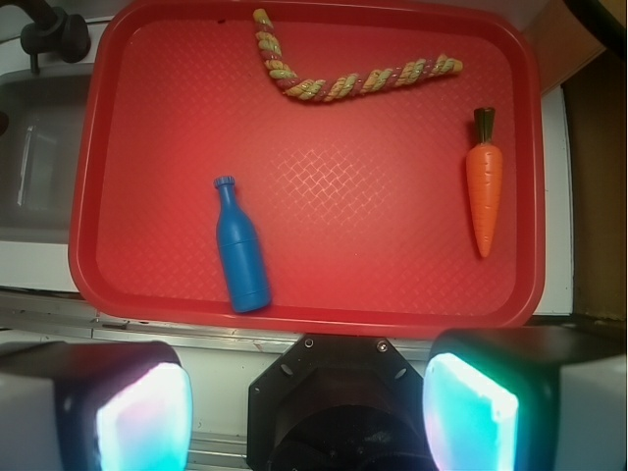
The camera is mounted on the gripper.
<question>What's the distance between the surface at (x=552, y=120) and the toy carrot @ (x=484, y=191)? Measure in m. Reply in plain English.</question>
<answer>Straight-line distance, the surface at (x=552, y=120) to the toy carrot @ (x=484, y=191): 0.129 metres.</answer>
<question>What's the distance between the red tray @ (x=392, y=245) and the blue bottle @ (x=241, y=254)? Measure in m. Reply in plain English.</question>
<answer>Straight-line distance, the red tray @ (x=392, y=245) to the blue bottle @ (x=241, y=254): 0.135 metres.</answer>
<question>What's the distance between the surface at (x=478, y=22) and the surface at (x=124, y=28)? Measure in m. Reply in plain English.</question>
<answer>Straight-line distance, the surface at (x=478, y=22) to the surface at (x=124, y=28): 0.348 metres.</answer>
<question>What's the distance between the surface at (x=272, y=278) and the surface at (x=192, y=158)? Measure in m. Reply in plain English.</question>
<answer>Straight-line distance, the surface at (x=272, y=278) to the surface at (x=192, y=158): 0.135 metres.</answer>
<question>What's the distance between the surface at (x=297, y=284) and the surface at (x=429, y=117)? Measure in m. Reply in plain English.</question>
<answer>Straight-line distance, the surface at (x=297, y=284) to the surface at (x=429, y=117): 0.200 metres.</answer>
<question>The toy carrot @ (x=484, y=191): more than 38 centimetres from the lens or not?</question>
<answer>no</answer>
